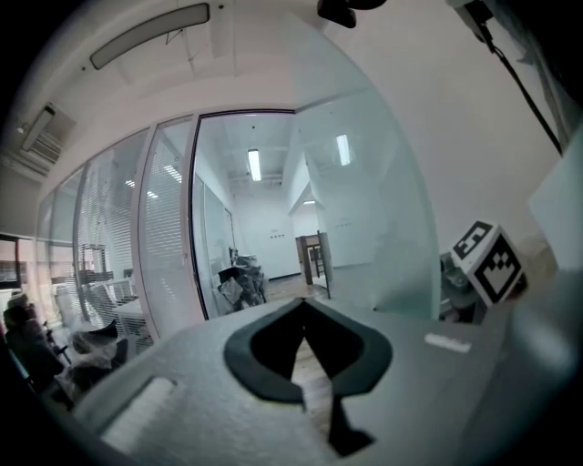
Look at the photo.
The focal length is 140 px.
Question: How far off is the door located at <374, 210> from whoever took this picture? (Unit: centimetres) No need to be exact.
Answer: It's about 39 cm away.

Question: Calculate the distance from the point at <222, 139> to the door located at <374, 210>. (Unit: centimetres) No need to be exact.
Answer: Close to 303 cm.

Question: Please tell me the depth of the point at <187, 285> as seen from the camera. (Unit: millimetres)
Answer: That's 615 mm.

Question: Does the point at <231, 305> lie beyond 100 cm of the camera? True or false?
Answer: true

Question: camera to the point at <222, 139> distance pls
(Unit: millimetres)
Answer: 2219 mm, roughly.

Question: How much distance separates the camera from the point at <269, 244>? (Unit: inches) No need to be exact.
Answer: I'd say 153 in.

